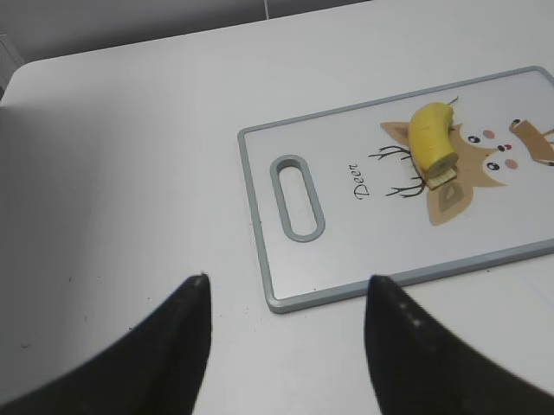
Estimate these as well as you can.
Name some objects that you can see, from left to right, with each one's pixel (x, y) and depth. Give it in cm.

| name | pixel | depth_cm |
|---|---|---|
| yellow toy banana | [434, 156] | 39.3 |
| white cutting board | [505, 201] | 38.7 |

